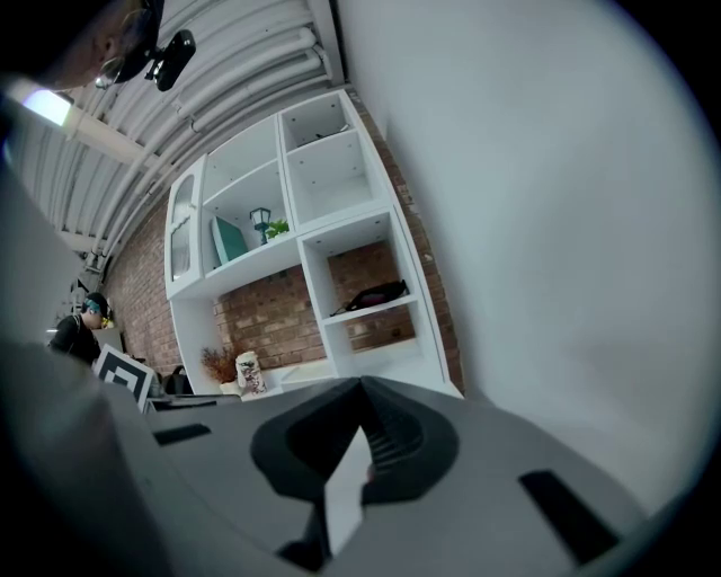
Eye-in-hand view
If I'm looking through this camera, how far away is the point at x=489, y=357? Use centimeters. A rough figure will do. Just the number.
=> 46
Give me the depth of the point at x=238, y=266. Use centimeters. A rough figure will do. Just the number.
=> 51
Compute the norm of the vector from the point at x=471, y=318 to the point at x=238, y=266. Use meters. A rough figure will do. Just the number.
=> 0.83
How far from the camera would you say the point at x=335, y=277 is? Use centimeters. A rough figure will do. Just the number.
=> 76
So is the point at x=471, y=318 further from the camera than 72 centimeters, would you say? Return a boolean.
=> False
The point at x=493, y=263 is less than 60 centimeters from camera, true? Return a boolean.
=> True
